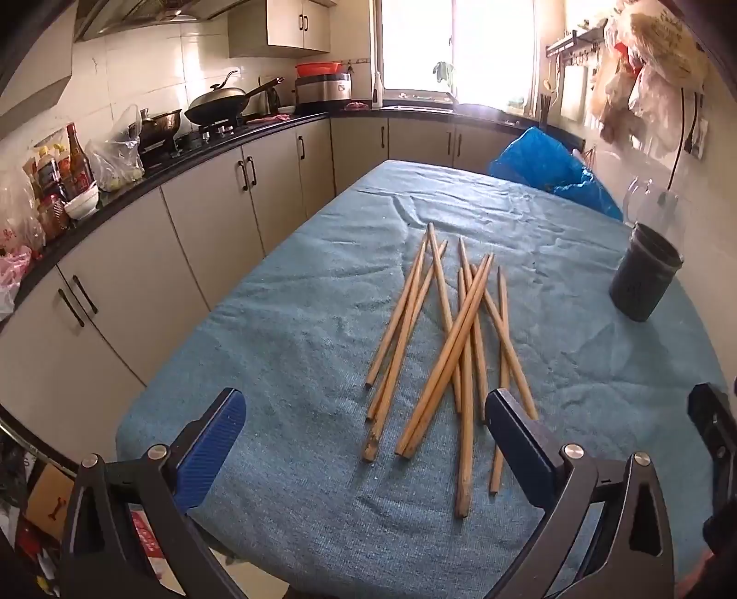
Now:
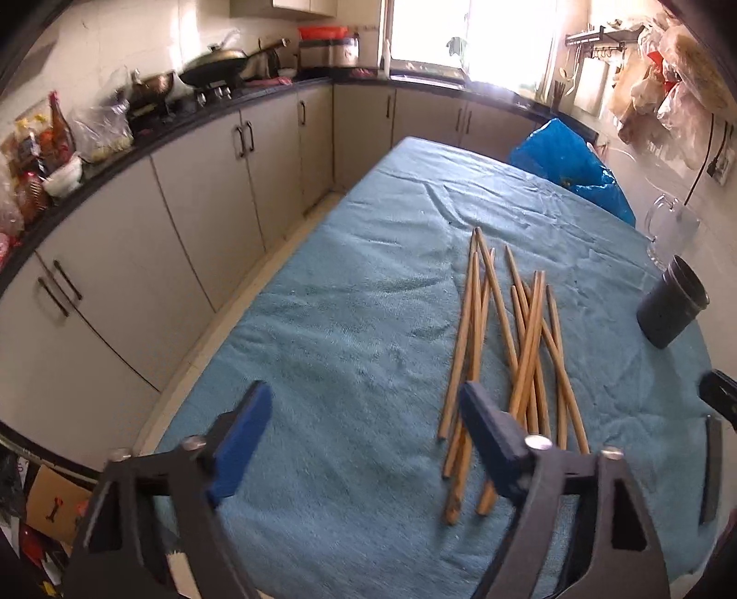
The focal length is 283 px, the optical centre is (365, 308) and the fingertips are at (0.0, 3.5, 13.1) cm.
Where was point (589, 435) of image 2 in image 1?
[539, 396]
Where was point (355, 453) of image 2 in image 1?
[290, 394]
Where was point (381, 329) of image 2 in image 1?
[328, 303]
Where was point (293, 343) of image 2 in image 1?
[256, 314]
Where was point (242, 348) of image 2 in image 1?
[219, 320]
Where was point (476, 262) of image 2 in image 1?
[422, 250]
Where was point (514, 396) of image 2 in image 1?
[442, 353]
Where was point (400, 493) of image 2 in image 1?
[325, 430]
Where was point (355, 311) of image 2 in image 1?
[309, 291]
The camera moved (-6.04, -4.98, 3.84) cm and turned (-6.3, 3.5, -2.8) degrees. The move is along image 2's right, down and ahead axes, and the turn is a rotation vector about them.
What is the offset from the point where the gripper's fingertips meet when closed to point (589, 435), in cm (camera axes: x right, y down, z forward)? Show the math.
Match in image 1: (539, 396)
Lens distortion: too large to triangulate
Depth ≈ 16.9 cm
Right of the camera ≈ 19.4 cm
Down from the camera ≈ 11.0 cm
From the fingertips = (right, down, depth) - fingertips = (19.4, 11.0, 16.9) - (0.0, 3.5, 13.1) = (19.4, 7.5, 3.8) cm
If I closed now, would that point be between the fingertips? no
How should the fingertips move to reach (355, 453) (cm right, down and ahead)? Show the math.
Match in image 1: (290, 394)
Lens distortion: too large to triangulate
Depth ≈ 15.0 cm
Right of the camera ≈ -0.6 cm
Down from the camera ≈ 8.5 cm
From the fingertips = (right, down, depth) - fingertips = (-0.6, 8.5, 15.0) - (0.0, 3.5, 13.1) = (-0.6, 5.0, 1.9) cm
If I closed now, would that point be between the fingertips? no
